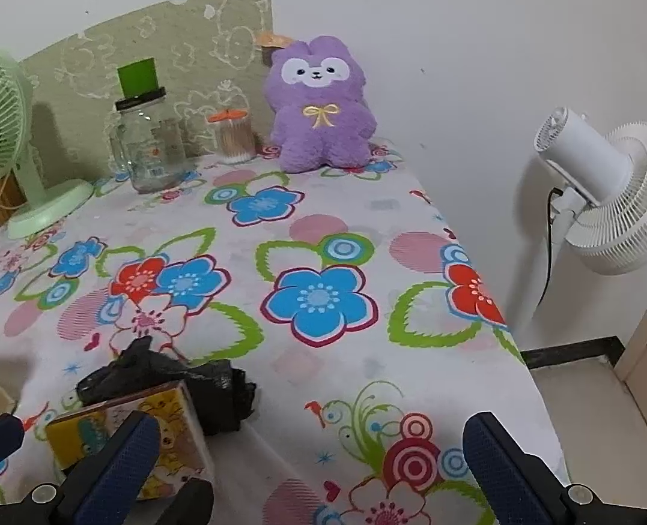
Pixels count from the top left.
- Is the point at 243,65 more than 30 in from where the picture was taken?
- No
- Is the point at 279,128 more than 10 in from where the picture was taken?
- Yes
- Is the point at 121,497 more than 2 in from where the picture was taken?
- Yes
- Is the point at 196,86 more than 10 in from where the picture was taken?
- Yes
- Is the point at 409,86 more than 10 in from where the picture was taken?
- Yes
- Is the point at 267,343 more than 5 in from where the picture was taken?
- Yes
